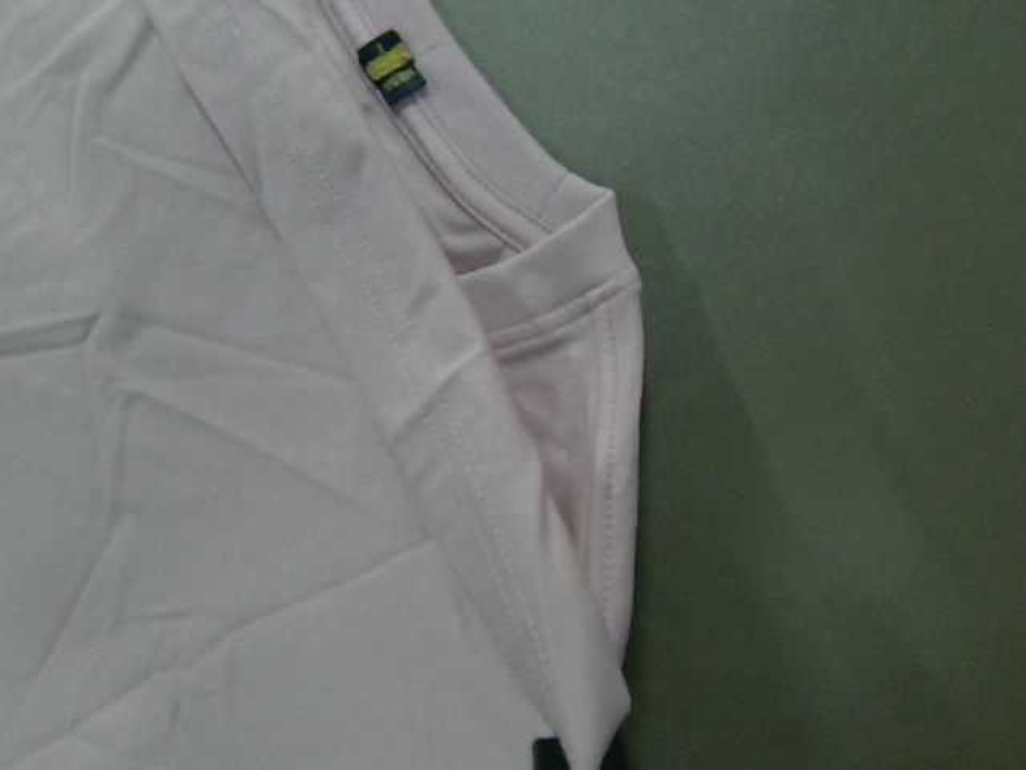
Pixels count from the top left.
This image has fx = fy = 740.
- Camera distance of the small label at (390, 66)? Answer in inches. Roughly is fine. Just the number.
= 7
